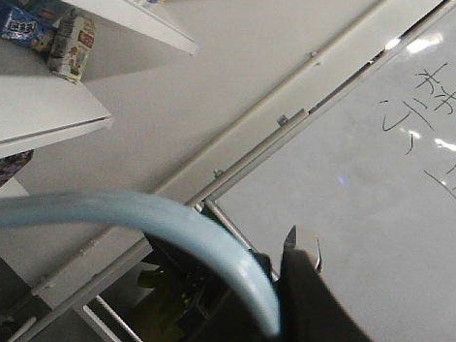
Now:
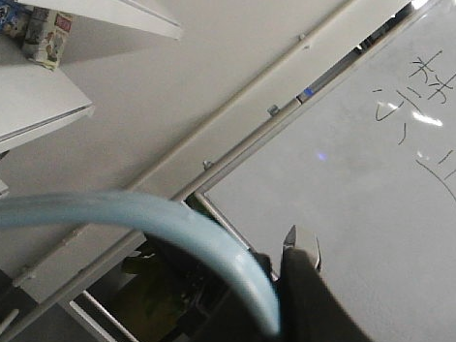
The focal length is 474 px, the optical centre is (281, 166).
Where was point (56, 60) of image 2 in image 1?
[78, 74]
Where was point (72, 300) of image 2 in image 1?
[85, 305]
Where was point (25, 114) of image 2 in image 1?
[45, 119]
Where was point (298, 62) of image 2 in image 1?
[310, 78]
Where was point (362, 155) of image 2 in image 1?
[370, 165]
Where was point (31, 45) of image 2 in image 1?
[55, 58]
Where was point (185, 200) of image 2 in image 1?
[196, 208]
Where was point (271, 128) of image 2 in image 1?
[280, 137]
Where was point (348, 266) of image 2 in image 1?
[356, 277]
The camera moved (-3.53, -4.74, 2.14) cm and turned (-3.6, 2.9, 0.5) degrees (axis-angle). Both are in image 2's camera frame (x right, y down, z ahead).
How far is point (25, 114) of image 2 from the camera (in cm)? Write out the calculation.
Same point in image 1: (45, 119)
Lens distortion: small
Corrected for the turn = (45, 119) rotated by (3.6, -2.9, -0.5) degrees = (12, 89)
Shift in y = 89 - 114 = -25 px
Pixels from centre = 89 - 166 = -77 px
Depth = (focal length * move down - pixels from centre * move ahead) / shift = (474 * (-4.74) - (-77) * 2.14) / (-25) = (-2246.76 - (-164.78)) / (-25) = -2081.98 / (-25) = 83.3 cm
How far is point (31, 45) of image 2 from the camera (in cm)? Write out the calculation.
Same point in image 1: (55, 58)
Lens distortion: small
Corrected for the turn = (55, 58) rotated by (3.6, -2.9, -0.5) degrees = (20, 25)
Shift in y = 25 - 45 = -20 px
Pixels from centre = 25 - 166 = -141 px
Depth = (focal length * move down - pixels from centre * move ahead) / shift = (474 * (-4.74) - (-141) * 2.14) / (-20) = (-2246.76 - (-301.74)) / (-20) = -1945.02 / (-20) = 97.3 cm
